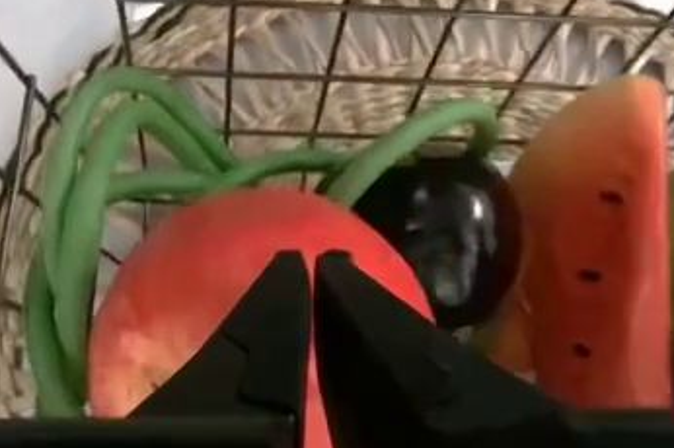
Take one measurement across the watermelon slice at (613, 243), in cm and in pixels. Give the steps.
True size ≈ 3.3 cm
Opposite edges: (523, 246), (669, 242)
Size in the image = √((669 - 523)² + (246 - 242)²) = 146 px
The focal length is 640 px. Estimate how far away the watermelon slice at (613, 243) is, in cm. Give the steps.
Distance = focal length × true size / size in the image = 640 × 3.3 / 146 = 14.5 cm
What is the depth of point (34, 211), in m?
0.220
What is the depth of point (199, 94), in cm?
23.9
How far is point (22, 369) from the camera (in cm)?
20.2
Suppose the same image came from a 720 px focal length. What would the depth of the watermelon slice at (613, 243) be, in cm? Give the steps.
Distance = focal length × true size / size in the image = 720 × 3.3 / 146 = 16.3 cm
